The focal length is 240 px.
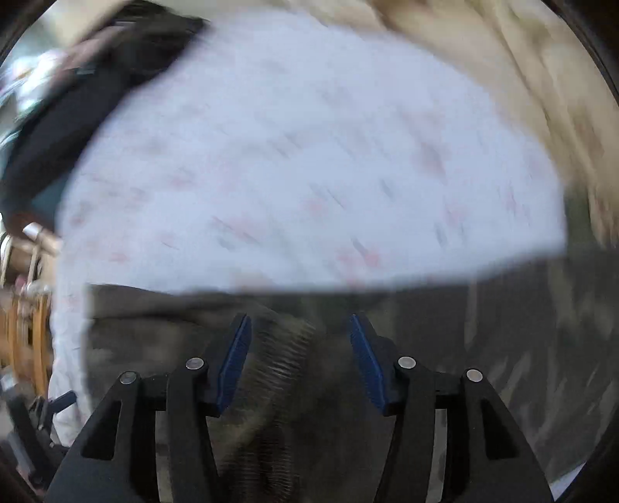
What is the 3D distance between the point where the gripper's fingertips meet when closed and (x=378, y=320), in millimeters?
86

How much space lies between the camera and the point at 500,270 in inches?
6.65

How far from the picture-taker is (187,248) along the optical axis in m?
0.255

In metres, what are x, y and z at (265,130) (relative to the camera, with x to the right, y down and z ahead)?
(-0.046, -0.170, 0.289)

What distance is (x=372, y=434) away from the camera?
0.153m

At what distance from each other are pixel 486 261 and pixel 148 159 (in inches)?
19.58

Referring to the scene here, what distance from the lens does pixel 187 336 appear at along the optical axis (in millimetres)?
203

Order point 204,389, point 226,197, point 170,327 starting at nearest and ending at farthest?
point 204,389 → point 170,327 → point 226,197

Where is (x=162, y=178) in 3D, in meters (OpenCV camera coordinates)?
(-0.205, -0.116, 0.302)

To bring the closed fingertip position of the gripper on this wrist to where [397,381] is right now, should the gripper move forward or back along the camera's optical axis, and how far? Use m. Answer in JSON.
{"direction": "back", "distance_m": 0.058}

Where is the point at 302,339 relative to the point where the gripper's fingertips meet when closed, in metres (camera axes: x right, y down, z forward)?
(0.001, 0.033, 0.063)

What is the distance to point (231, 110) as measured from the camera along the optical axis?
1.064 feet

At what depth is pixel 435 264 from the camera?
194mm

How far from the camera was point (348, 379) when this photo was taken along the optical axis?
0.176 metres

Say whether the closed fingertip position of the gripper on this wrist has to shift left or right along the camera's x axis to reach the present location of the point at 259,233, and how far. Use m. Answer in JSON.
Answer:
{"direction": "left", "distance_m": 0.043}

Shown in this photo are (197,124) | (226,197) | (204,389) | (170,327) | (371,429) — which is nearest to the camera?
(204,389)

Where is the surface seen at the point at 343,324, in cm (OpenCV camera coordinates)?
(3.6, 5.6, 19.2)

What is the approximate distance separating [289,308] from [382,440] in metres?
0.148

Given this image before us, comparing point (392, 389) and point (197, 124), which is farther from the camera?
point (197, 124)

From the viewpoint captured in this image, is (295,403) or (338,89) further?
(338,89)

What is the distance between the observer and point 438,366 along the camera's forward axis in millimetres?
162

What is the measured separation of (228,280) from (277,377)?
0.107 metres

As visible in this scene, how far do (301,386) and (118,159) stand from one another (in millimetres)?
511

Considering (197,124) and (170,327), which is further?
(197,124)

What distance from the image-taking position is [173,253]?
257mm

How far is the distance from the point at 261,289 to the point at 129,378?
160 mm

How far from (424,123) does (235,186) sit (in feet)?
0.848
